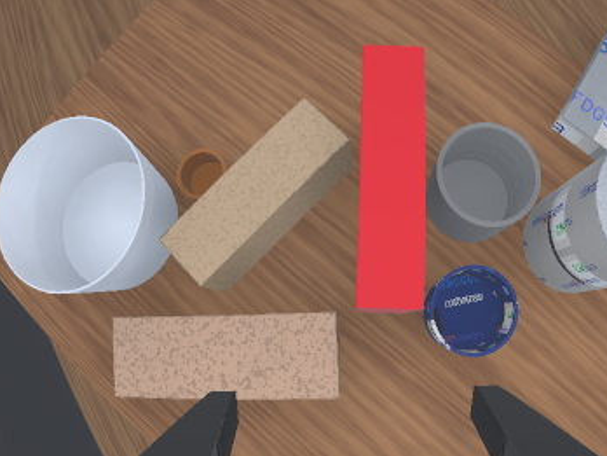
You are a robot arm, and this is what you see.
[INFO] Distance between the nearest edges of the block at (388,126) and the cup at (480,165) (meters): 0.011
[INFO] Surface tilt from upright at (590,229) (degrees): 0
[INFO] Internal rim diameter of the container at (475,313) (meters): 0.047
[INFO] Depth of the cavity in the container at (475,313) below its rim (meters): 0.035
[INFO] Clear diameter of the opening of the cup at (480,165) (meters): 0.052
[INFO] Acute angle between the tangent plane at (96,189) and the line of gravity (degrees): 90
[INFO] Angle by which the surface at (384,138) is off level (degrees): 0
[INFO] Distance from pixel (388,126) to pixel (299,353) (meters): 0.132
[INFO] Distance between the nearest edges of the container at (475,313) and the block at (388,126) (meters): 0.011
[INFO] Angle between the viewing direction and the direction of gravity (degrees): 12
